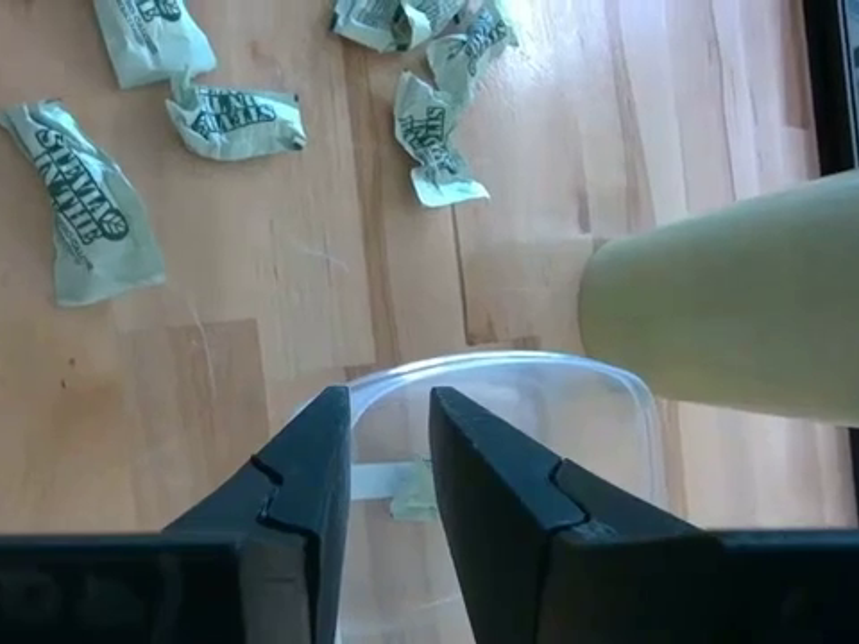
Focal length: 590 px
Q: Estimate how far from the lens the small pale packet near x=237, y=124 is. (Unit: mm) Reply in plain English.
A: The estimated depth of the small pale packet near x=237, y=124 from the camera is 179 mm.
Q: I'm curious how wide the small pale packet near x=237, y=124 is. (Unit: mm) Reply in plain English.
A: In reality, the small pale packet near x=237, y=124 is 23 mm wide.
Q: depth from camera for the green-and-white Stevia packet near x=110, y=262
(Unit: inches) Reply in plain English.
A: Seen from the camera, the green-and-white Stevia packet near x=110, y=262 lies at a depth of 6.2 in.
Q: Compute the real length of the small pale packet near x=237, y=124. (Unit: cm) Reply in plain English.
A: Lengthwise, the small pale packet near x=237, y=124 comes in at around 4.3 cm.
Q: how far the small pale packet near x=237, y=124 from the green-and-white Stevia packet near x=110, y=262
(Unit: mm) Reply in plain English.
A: From the small pale packet near x=237, y=124 to the green-and-white Stevia packet near x=110, y=262 it is 58 mm.
